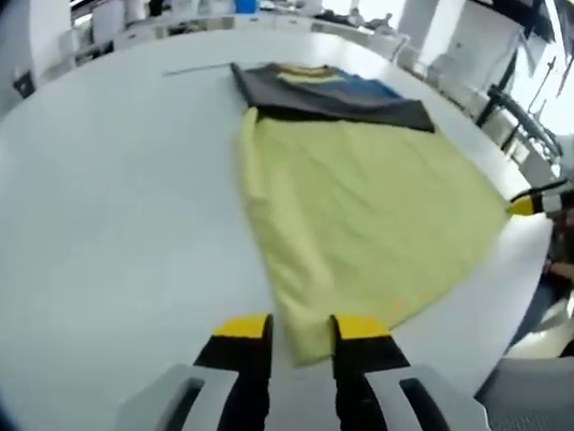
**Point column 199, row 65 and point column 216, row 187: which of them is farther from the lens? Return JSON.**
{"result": "point column 199, row 65"}

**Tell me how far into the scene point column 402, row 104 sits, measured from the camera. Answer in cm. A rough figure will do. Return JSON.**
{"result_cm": 31}

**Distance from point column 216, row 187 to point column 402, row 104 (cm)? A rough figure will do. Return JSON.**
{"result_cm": 33}

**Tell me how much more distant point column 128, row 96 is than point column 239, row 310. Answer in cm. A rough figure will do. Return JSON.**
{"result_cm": 15}

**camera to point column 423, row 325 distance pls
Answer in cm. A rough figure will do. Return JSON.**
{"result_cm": 12}

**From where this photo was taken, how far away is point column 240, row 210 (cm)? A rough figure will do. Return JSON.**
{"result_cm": 16}

